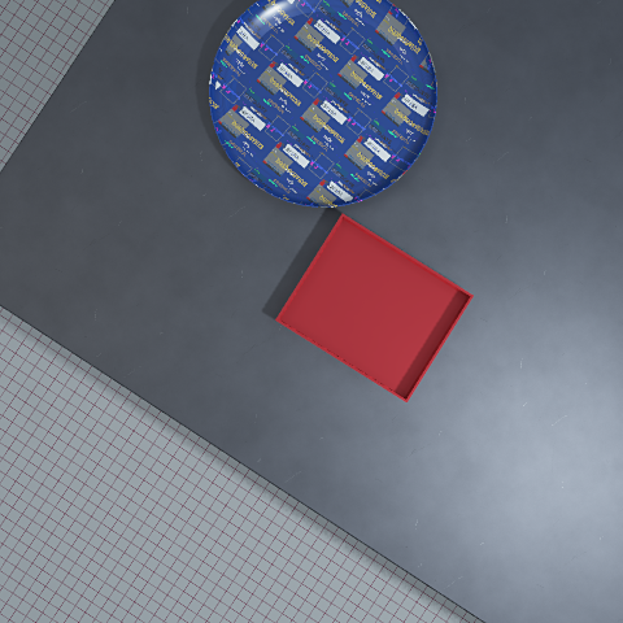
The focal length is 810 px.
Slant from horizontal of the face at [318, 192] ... 27°
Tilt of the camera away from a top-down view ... 2°
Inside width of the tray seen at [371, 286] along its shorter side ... 13.6 cm
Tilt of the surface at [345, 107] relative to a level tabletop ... 0°
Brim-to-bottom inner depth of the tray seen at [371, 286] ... 2.5 cm
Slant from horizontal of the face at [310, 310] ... 0°
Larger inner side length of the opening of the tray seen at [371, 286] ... 16.9 cm
